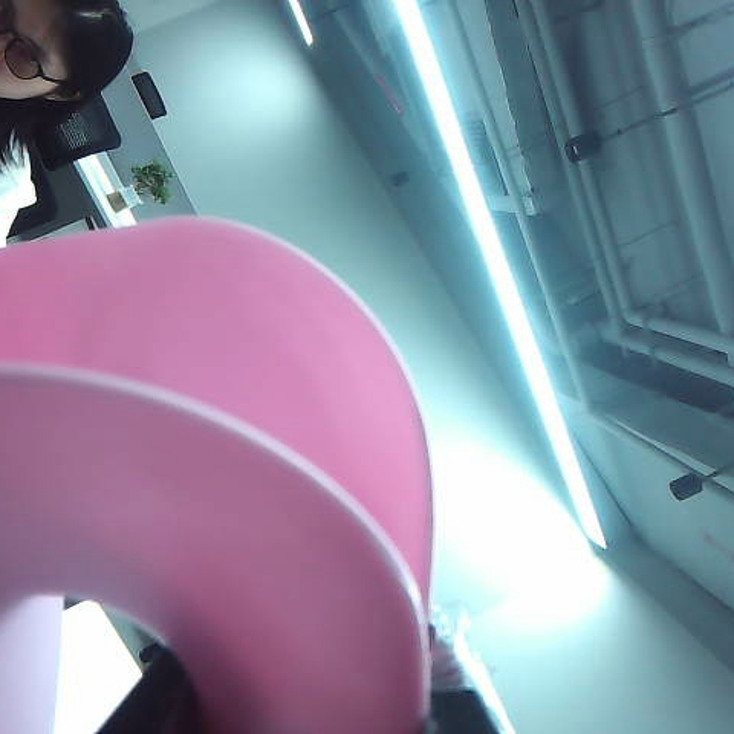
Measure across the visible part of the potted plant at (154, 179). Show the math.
Real span ~ 18.6 cm
Edge pixels: (131, 168), (168, 187)
Span in pixels = sqrt((168 - 131)**2 + (187 - 168)**2) = 42 px
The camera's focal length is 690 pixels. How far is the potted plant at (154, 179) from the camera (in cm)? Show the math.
Distance = focal length * real span / span in pixels = 690 * 18.6 / 42 = 305.6 cm
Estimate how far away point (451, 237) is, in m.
4.286
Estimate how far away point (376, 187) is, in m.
4.331
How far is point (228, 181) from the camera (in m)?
4.156
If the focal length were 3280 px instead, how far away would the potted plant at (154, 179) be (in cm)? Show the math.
Distance = focal length * real span / span in pixels = 3280 * 18.6 / 42 = 1452.6 cm
